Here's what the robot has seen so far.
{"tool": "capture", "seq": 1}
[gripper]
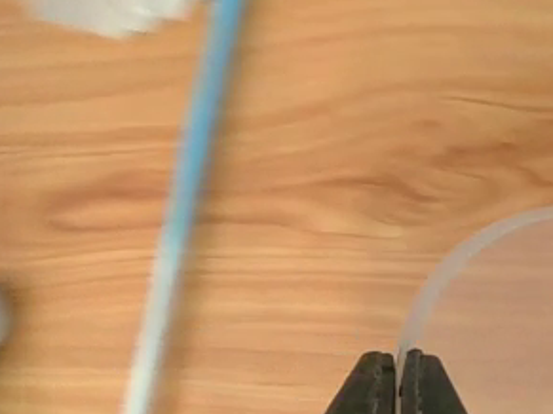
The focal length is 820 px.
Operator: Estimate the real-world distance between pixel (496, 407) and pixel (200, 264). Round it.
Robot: 12 centimeters.
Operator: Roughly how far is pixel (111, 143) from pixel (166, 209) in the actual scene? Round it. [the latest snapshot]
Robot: 3 centimeters.
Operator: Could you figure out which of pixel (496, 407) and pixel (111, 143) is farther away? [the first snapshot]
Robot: Pixel (111, 143).
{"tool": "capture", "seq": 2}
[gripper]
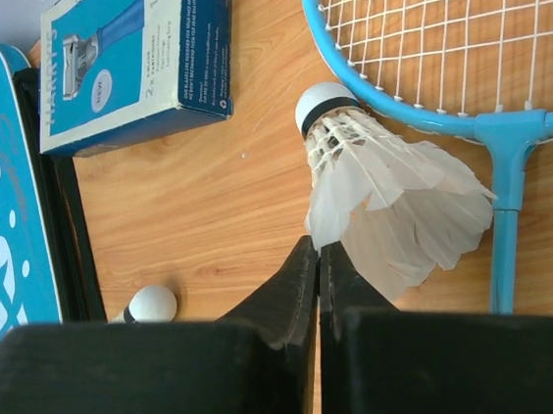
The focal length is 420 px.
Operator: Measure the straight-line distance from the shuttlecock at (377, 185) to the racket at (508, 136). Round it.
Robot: 5 centimeters.
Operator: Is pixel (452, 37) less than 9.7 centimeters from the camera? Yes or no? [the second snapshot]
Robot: No.
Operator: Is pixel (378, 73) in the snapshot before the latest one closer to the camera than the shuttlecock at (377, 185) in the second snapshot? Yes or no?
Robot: No.
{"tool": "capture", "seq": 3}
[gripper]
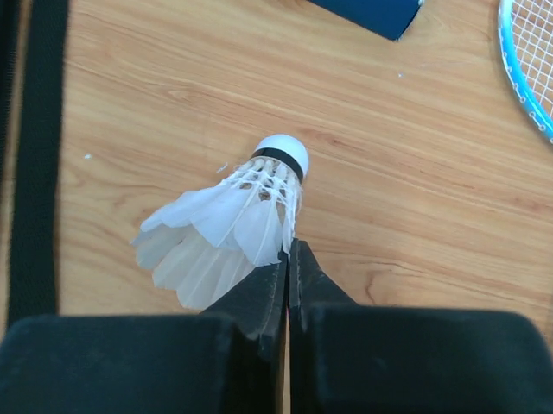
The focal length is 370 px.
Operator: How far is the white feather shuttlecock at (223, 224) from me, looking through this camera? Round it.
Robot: 13 centimeters.
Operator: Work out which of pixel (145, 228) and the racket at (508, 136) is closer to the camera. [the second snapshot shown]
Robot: The racket at (508, 136).
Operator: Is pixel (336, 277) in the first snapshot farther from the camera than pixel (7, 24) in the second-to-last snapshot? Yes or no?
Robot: No.
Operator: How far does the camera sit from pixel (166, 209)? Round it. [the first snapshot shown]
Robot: 30 centimeters.
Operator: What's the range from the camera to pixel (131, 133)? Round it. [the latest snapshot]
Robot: 19 centimeters.
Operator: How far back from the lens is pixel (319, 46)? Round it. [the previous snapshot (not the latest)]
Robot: 18 centimeters.
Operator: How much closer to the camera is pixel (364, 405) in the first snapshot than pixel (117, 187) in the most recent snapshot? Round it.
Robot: 7 centimeters.
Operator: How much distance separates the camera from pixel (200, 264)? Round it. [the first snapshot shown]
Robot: 30 centimeters.
